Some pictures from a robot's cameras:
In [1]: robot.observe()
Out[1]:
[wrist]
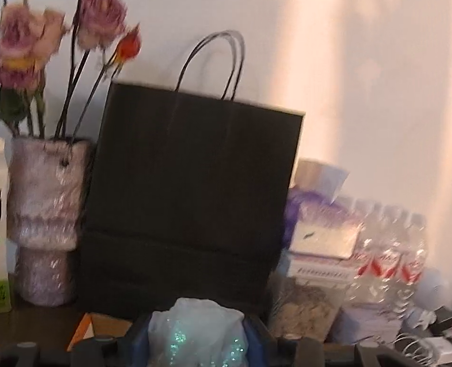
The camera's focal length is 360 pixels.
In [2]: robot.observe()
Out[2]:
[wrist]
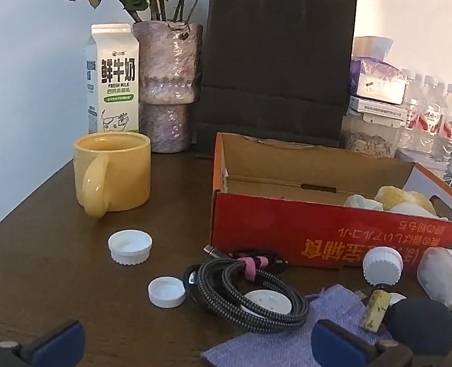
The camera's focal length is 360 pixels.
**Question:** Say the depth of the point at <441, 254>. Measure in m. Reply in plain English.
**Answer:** The point at <441, 254> has a depth from the camera of 0.309m.

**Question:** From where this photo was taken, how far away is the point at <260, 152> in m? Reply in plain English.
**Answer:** From where the picture was taken, the point at <260, 152> is about 0.530m away.

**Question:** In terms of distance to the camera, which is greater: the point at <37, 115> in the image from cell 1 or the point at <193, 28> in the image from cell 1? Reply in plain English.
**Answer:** Between the point at <37, 115> in the image from cell 1 and the point at <193, 28> in the image from cell 1, the more distant from the lens is the point at <193, 28> in the image from cell 1.

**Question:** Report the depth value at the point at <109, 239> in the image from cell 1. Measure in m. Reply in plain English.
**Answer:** The point at <109, 239> in the image from cell 1 lies at roughly 0.449m from the camera.

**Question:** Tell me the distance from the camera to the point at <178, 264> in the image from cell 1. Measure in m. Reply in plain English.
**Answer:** The depth of the point at <178, 264> in the image from cell 1 is 0.461m.

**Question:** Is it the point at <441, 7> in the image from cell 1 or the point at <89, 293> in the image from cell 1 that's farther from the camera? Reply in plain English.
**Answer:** Of the point at <441, 7> in the image from cell 1 and the point at <89, 293> in the image from cell 1, the one with the larger depth is the point at <441, 7> in the image from cell 1.

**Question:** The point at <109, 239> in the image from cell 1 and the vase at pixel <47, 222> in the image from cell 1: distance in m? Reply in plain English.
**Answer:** The distance of the point at <109, 239> in the image from cell 1 from the vase at pixel <47, 222> in the image from cell 1 is about 0.087m.

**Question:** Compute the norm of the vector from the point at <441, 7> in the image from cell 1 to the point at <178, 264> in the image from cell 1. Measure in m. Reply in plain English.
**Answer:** Between the point at <441, 7> in the image from cell 1 and the point at <178, 264> in the image from cell 1, the distance is 0.706m.

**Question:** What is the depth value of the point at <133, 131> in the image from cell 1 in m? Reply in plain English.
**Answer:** The estimated depth of the point at <133, 131> in the image from cell 1 from the camera is 0.440m.

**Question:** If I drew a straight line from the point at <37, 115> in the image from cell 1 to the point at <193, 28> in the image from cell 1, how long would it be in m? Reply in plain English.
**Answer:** The actual distance between the point at <37, 115> in the image from cell 1 and the point at <193, 28> in the image from cell 1 is close to 0.277m.

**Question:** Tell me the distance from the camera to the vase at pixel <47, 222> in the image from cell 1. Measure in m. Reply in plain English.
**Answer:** In camera coordinates, the vase at pixel <47, 222> in the image from cell 1 has a depth of 0.426m.

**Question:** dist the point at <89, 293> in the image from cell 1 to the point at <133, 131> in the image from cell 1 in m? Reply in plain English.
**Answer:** The actual distance between the point at <89, 293> in the image from cell 1 and the point at <133, 131> in the image from cell 1 is close to 0.233m.

